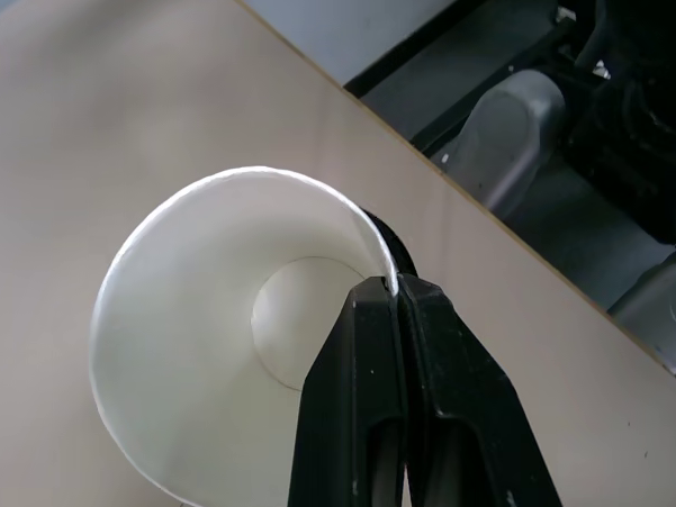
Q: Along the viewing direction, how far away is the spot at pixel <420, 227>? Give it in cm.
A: 29.2 centimeters
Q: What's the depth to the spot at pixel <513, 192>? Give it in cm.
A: 46.6 centimeters
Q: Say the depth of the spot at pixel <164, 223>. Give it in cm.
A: 10.3 centimeters
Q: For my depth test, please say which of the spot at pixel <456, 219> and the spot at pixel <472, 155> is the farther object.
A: the spot at pixel <472, 155>
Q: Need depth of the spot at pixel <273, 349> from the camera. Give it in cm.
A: 15.8 centimeters
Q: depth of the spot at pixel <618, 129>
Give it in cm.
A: 37.6 centimeters
